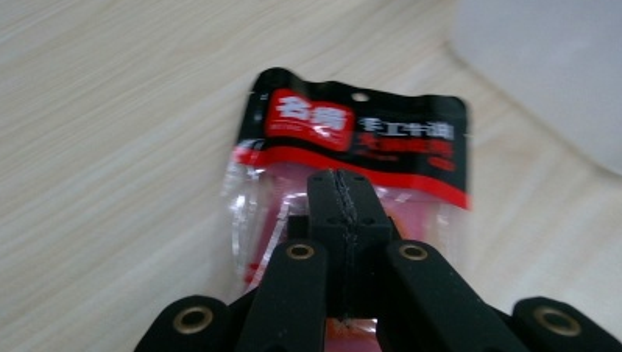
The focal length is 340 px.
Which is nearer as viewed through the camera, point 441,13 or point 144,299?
point 144,299

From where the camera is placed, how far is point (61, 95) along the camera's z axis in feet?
0.66

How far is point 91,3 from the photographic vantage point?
0.23 m

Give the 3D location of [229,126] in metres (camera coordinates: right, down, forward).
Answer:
(-0.045, -0.027, 0.187)

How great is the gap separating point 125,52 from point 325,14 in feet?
0.43

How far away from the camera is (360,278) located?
7.9 cm

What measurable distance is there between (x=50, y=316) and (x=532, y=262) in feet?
0.72

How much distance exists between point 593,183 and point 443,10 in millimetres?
135

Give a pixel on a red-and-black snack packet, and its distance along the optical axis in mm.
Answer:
(349, 156), 166 mm

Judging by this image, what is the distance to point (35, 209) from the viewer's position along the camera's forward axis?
0.560 feet

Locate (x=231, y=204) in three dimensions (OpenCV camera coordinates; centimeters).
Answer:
(-4.0, 1.5, 17.0)

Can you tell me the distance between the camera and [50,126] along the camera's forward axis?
0.19m

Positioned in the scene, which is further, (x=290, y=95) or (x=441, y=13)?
(x=441, y=13)

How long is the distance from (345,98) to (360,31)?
0.06 metres

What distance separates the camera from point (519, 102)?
0.612 feet

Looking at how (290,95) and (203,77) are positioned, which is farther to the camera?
(203,77)

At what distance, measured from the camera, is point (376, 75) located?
0.20 m

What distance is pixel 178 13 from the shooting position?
22.7cm
